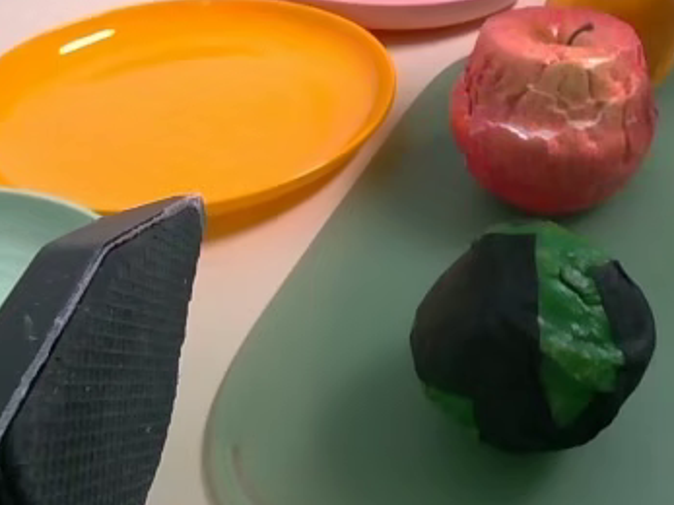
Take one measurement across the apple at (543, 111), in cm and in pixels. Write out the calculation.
Actual size ≈ 7.4 cm
Opposite edges: (451, 111), (655, 111)
Apparent size = 655 − 451 = 204 px
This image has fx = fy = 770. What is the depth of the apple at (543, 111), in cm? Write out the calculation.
Distance from the camera = focal length × actual size ÷ apparent size = 770 × 7.4 ÷ 204 = 27.9 cm
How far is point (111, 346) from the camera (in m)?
0.074
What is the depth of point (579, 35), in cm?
27.2
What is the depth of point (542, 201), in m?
0.278
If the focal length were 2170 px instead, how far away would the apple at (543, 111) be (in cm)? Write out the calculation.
Distance from the camera = focal length × actual size ÷ apparent size = 2170 × 7.4 ÷ 204 = 78.7 cm
